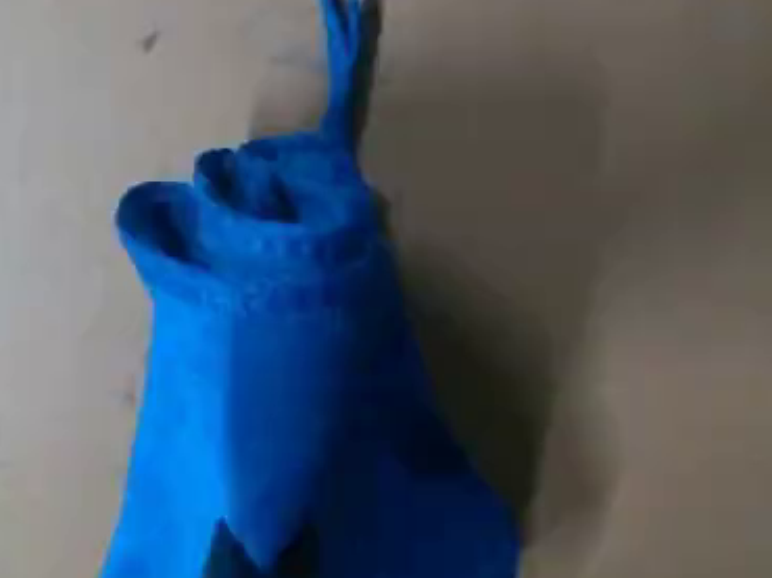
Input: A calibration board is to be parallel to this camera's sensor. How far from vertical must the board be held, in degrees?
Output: 67°
